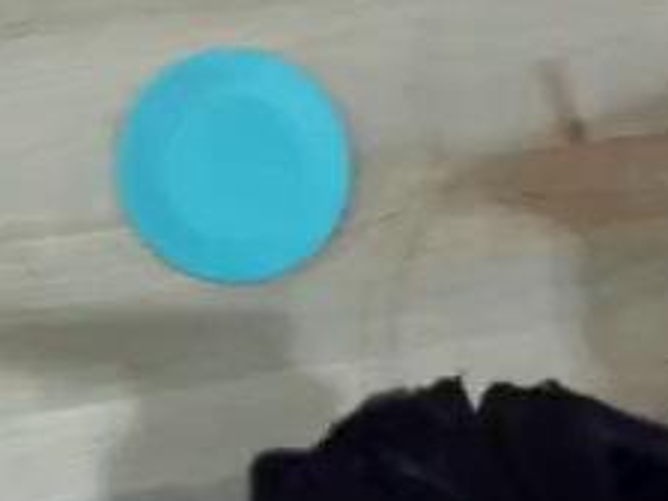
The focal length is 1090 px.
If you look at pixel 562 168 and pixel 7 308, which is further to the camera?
pixel 562 168

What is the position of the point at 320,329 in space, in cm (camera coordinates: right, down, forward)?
(-0.7, 4.0, 54.4)

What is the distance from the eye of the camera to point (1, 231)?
513 mm

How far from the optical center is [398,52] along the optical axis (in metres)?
0.570

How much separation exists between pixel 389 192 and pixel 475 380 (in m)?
0.105

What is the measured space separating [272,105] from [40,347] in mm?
165

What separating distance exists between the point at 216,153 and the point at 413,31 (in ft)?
0.400

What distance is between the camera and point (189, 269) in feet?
1.731

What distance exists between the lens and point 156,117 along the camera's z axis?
0.533m

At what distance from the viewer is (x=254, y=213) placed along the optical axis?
0.538m

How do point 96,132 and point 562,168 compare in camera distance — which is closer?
point 96,132

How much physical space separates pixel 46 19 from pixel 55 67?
24 millimetres

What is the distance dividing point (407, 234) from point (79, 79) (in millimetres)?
181

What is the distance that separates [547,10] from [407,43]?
0.257ft

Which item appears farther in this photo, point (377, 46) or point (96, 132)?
point (377, 46)

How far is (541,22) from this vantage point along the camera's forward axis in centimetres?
58.9

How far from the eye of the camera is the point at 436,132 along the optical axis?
1.868 ft

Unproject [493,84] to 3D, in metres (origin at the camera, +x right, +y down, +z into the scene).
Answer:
(0.081, -0.085, 0.579)

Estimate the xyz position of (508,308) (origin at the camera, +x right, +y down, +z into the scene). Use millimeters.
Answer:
(88, 30, 567)

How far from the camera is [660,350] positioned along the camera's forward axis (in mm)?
583

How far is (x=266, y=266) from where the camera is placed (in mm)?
535
